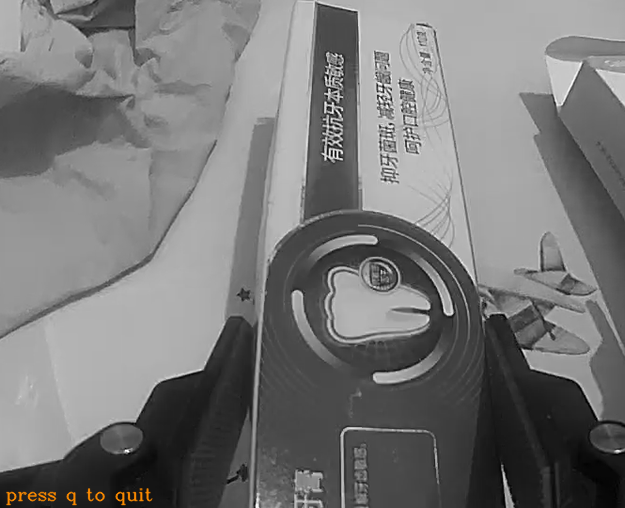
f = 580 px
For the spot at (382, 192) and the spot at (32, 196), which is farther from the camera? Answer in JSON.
{"result": "spot at (32, 196)"}
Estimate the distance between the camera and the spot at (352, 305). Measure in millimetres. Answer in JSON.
{"result_mm": 107}
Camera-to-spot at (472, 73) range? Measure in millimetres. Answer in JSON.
{"result_mm": 232}
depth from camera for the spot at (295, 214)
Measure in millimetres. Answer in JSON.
{"result_mm": 118}
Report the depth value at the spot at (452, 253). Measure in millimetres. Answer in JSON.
{"result_mm": 114}
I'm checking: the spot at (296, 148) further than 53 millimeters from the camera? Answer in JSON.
{"result": true}
